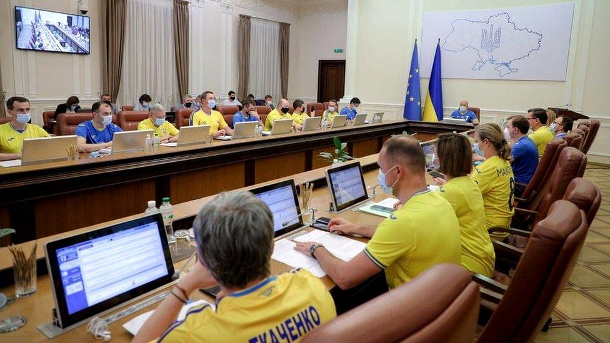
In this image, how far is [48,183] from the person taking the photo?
8.77 feet

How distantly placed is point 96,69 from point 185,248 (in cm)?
741

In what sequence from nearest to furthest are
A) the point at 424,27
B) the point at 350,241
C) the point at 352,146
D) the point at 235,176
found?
the point at 350,241, the point at 235,176, the point at 352,146, the point at 424,27

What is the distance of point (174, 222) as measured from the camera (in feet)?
6.67

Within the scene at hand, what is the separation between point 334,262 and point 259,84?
406 inches

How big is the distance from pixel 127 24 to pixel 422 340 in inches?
359

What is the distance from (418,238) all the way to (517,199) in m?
2.06

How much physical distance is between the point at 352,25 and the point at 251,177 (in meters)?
6.72

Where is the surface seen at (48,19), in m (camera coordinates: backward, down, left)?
(-7.16, -2.46, 4.13)

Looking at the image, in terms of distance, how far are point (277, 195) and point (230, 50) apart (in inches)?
358

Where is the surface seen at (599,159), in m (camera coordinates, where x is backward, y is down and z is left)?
(-7.72, -0.21, -5.13)

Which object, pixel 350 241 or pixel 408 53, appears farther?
pixel 408 53

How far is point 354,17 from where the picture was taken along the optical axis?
32.4 ft

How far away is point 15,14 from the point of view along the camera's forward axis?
22.2 ft

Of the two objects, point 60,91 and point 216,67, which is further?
point 216,67

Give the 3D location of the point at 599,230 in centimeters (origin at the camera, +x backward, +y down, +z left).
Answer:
(-419, 56, -278)

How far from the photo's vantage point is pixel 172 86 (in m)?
9.45

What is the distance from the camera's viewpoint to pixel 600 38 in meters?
7.41

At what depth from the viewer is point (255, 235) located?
3.01ft

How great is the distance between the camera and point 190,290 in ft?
3.59

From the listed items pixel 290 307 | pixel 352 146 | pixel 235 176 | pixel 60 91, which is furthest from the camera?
pixel 60 91

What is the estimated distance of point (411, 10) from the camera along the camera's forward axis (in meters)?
9.18

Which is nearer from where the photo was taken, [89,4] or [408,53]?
[89,4]
